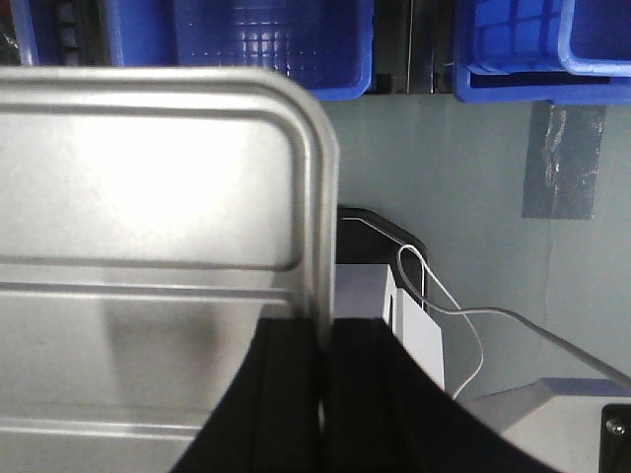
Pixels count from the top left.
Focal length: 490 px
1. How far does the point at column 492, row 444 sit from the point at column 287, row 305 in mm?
69
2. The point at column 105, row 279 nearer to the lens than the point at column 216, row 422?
No.
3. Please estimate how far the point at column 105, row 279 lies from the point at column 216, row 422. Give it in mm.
74
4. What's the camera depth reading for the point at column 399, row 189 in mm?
1018
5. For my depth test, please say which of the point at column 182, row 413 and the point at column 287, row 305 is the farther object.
point at column 182, row 413
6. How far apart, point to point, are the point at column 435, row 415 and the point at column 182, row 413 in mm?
101
